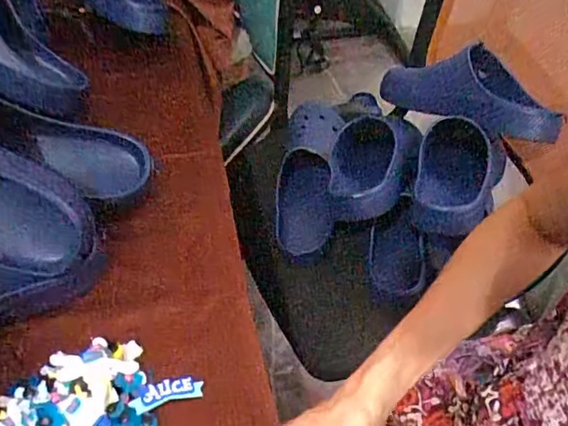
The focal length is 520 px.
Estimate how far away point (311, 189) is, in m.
0.784
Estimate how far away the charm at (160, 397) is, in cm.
46.5
